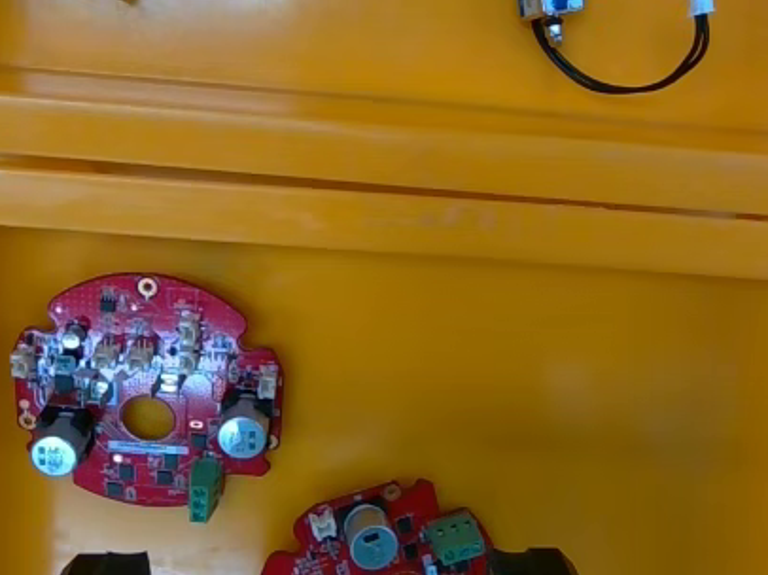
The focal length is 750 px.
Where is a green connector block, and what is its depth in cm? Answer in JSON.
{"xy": [451, 538], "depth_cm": 25.9}
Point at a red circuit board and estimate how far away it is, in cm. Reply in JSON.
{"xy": [186, 348], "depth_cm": 24.4}
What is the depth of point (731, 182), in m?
0.183
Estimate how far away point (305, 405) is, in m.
0.262
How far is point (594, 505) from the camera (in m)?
0.268
